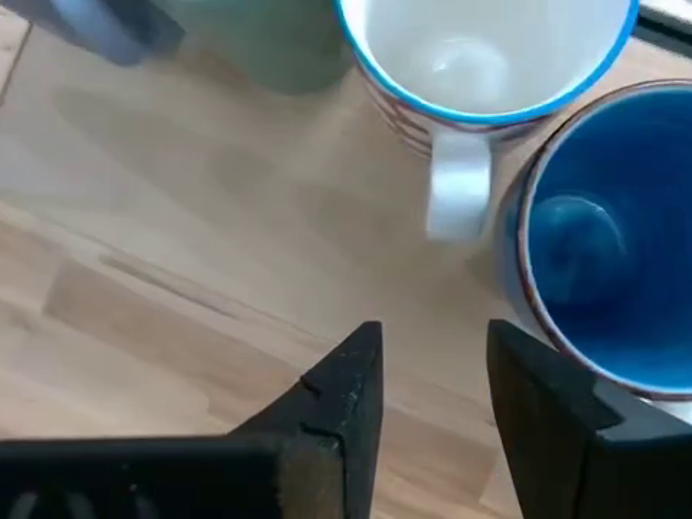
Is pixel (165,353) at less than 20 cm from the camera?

No.

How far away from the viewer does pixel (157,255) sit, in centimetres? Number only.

25.1

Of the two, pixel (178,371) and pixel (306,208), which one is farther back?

pixel (178,371)

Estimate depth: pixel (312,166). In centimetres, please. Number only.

23.9

